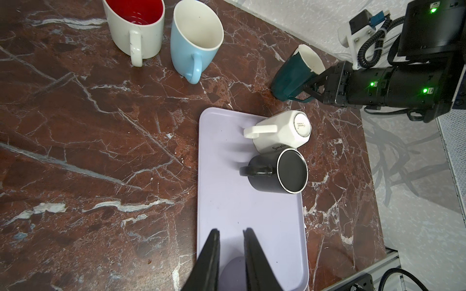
A vertical line sweeps across the photo from right to left. Which does it reach last, the teal handle located at [196, 57] or the white mug located at [284, 130]?
=> The teal handle.
To make the teal handle located at [196, 57]'s bounding box enclose the white mug located at [284, 130] as well, do you extend it on the left or right side?
=> Right.
